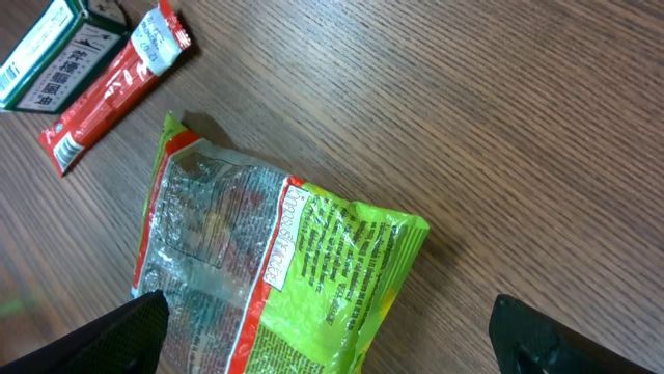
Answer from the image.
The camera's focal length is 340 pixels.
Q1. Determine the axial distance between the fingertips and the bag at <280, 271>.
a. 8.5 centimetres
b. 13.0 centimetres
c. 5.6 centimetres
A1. c

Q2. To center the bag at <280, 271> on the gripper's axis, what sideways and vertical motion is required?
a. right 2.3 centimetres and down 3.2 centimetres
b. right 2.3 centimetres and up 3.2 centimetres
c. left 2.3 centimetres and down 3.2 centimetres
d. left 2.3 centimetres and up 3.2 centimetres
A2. c

